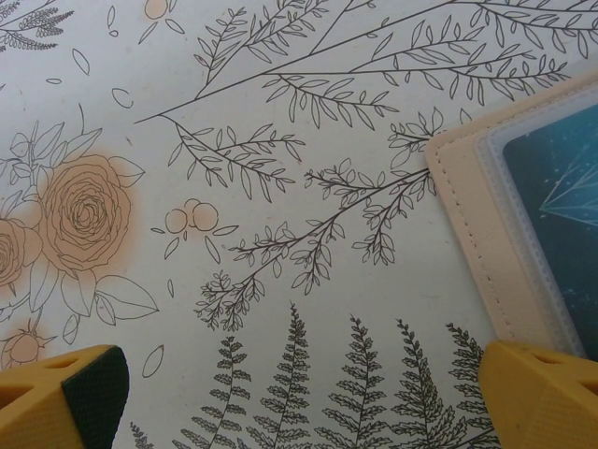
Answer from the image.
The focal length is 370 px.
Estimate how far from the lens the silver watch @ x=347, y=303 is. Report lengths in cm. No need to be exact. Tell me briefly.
I can't spot any silver watch.
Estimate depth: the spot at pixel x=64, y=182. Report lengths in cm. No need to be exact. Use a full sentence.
The spot at pixel x=64, y=182 has a depth from the camera of 13 centimetres.
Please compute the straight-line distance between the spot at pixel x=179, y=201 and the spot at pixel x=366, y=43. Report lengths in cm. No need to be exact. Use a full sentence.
The 3D distance between the spot at pixel x=179, y=201 and the spot at pixel x=366, y=43 comes to 8 centimetres.
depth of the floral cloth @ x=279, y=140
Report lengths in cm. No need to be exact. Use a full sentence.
The camera sees the floral cloth @ x=279, y=140 at a depth of 11 centimetres.
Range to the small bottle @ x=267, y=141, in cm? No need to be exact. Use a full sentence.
I can't answer that: there isn't a small bottle in the photo.
